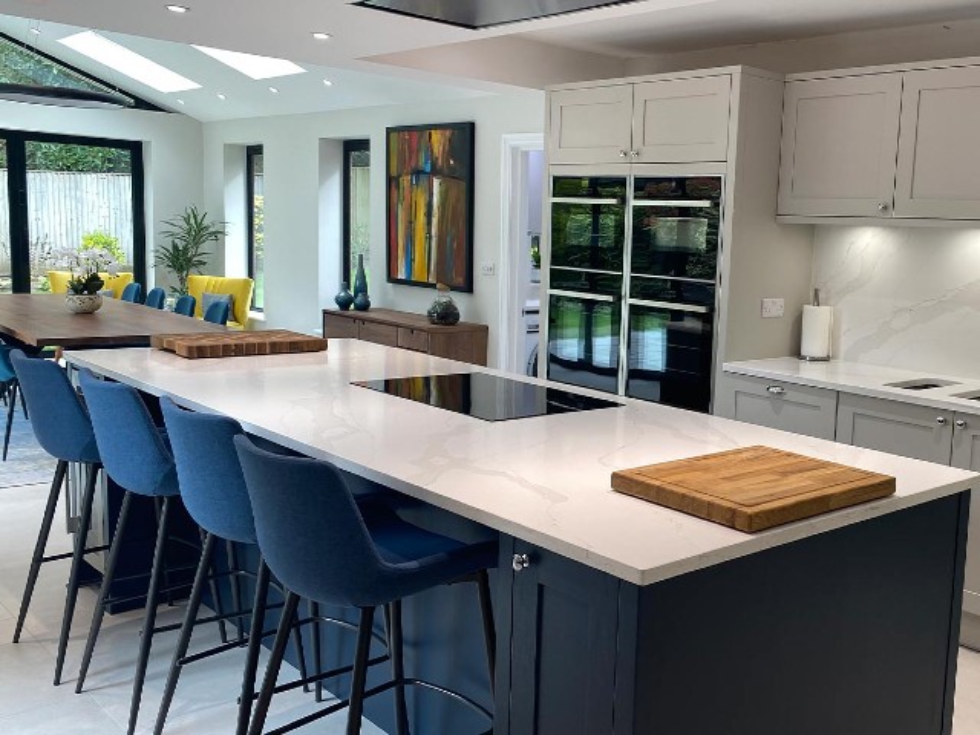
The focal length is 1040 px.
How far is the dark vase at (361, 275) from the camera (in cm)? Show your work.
Endpoints: (358, 253), (363, 294)
Actual size ≈ 32.0 cm
Apparent size = √((363 − 358)² + (294 − 253)²) = 41 px
Distance = focal length × actual size ÷ apparent size = 1040 × 32.0 ÷ 41 = 811.7 cm
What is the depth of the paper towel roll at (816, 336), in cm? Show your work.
Endpoints: (817, 305), (815, 360)
Actual size ≈ 26.6 cm
Apparent size = √((817 − 815)² + (360 − 305)²) = 55 px
Distance = focal length × actual size ÷ apparent size = 1040 × 26.6 ÷ 55 = 503.0 cm
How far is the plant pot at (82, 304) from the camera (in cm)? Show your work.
Endpoints: (66, 303), (103, 302)
Actual size ≈ 20.5 cm
Apparent size = √((103 − 66)² + (303 − 302)²) = 37 px
Distance = focal length × actual size ÷ apparent size = 1040 × 20.5 ÷ 37 = 576.2 cm
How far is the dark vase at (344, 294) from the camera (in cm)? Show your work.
Endpoints: (343, 281), (343, 310)
Actual size ≈ 22.6 cm
Apparent size = 310 − 281 = 29 px
Distance = focal length × actual size ÷ apparent size = 1040 × 22.6 ÷ 29 = 810.5 cm
